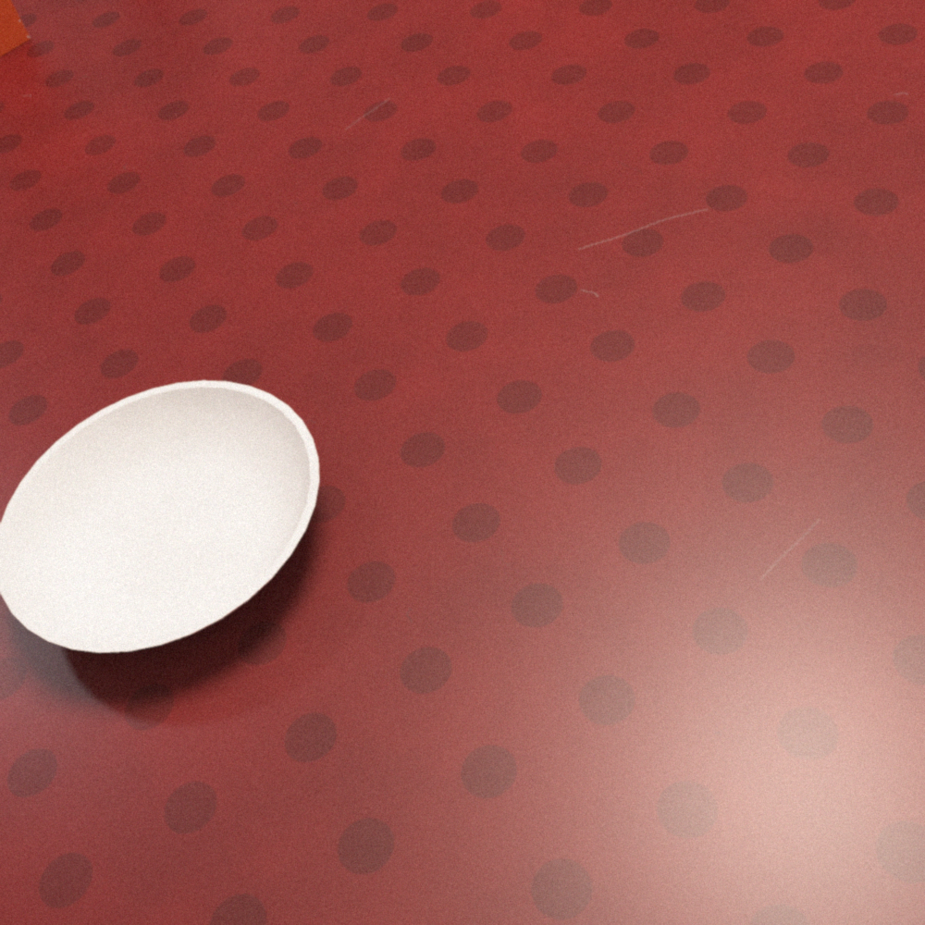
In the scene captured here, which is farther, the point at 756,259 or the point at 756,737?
the point at 756,259

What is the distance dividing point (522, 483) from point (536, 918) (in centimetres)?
14.7

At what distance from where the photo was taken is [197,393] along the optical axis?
444 mm

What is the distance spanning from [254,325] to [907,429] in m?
0.253

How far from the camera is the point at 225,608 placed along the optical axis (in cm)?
37.6

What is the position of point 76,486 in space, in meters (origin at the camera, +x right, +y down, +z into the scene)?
(-0.139, 0.009, 0.438)

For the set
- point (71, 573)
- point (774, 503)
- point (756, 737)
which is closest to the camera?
point (756, 737)

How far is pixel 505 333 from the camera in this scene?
1.509 ft

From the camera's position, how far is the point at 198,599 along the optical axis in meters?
0.402

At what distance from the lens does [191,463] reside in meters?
0.443

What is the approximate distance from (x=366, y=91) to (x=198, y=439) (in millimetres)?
227

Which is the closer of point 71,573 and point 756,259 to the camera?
point 71,573

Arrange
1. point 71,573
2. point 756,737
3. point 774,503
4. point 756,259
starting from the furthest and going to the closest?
1. point 756,259
2. point 71,573
3. point 774,503
4. point 756,737

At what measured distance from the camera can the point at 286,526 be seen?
1.336ft

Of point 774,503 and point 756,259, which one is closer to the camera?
point 774,503

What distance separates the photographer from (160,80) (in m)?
0.632

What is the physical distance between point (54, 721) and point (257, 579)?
0.258 ft

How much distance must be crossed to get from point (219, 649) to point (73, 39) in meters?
0.436

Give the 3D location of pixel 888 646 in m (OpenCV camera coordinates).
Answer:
(0.122, 0.053, 0.347)

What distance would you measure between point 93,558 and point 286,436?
7.9 centimetres

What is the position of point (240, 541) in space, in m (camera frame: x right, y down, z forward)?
(-0.076, 0.027, 0.415)

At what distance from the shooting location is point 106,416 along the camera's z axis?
44.4 cm

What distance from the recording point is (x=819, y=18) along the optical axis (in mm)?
550
